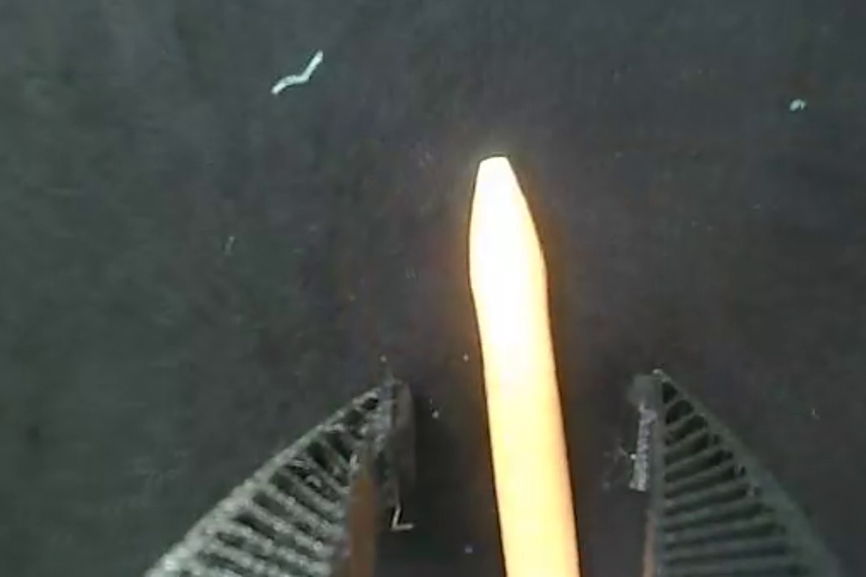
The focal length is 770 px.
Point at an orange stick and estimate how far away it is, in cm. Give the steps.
Pixel: (504, 246)
Edges: (493, 447), (564, 438)
Size in pixels = √((564 − 493)² + (447 − 438)²) = 72 px
Real size ≈ 1.1 cm
Depth = focal length × real size / size in pixels = 770 × 1.1 / 72 = 11.8 cm
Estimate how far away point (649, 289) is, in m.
0.127
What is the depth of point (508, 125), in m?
0.125
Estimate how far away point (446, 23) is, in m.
0.124
